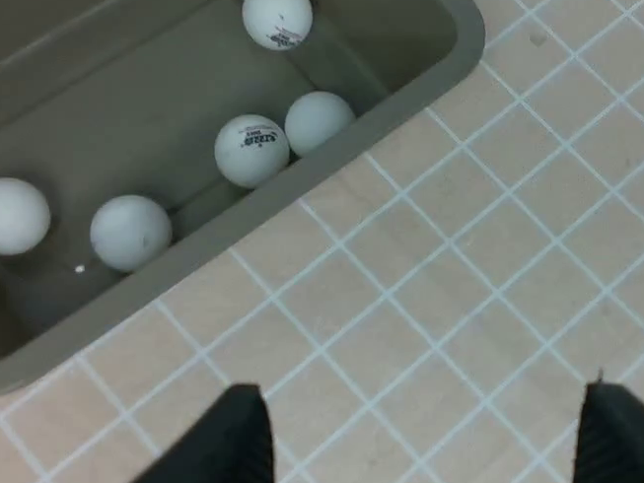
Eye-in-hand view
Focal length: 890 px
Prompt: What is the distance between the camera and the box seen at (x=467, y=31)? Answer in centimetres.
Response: 43.5cm

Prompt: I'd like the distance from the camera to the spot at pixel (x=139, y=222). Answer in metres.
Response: 0.462m

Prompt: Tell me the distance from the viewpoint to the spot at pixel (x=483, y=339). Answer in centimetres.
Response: 47.5cm

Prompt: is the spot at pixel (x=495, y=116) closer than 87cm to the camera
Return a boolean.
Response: true

